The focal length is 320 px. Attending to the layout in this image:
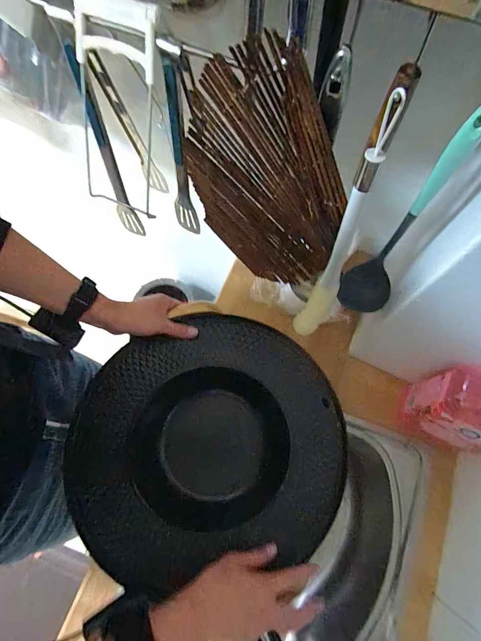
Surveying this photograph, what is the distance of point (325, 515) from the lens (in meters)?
0.438

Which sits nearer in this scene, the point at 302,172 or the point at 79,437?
the point at 302,172

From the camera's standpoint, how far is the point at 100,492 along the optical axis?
46.2cm

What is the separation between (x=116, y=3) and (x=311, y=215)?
0.859 feet

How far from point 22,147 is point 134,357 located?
2.523ft

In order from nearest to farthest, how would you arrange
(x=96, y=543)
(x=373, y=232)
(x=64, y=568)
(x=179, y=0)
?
(x=179, y=0), (x=96, y=543), (x=373, y=232), (x=64, y=568)

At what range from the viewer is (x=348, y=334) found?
0.636m

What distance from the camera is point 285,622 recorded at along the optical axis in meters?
0.362

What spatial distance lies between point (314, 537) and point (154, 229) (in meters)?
0.919

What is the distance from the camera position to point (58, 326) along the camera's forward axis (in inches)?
19.64

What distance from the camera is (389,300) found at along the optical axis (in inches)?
18.49

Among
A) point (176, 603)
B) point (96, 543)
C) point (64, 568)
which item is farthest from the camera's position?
point (64, 568)

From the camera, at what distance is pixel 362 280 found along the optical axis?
48.0 centimetres

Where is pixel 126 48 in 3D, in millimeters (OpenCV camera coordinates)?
(-103, -249, 322)

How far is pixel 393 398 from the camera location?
59.3 cm

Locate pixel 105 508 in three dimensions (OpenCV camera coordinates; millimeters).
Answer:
(-191, 271, 453)

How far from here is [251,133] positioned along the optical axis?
34.6cm

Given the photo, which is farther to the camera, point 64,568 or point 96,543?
point 64,568

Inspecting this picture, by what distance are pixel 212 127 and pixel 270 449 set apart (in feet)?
1.480

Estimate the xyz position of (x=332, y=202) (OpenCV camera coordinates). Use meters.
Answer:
(0.107, -0.133, 0.365)

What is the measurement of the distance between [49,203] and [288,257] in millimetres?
866

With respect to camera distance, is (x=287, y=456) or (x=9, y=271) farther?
(x=287, y=456)

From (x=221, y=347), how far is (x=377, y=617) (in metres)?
0.517
